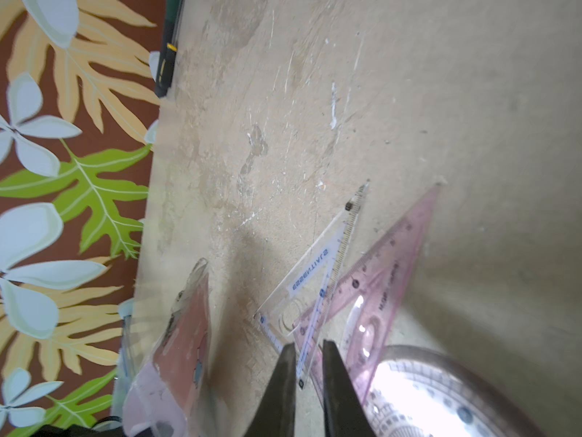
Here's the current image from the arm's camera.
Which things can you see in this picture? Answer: I can see a clear set square, a pink set square, a round clear piece with markings around its edge, a clear plastic pouch, a dark pen-like object, a patterned fabric and the dark tips of a gripper.
I'd like the distance from the camera to the pink set square at pixel x=378, y=279. Use centimeters. Answer: 11.7 cm
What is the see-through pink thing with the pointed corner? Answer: It is a pink plastic set square.
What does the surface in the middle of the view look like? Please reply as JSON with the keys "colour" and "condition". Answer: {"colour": "greyish beige", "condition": "worn, with scuffs and stains"}
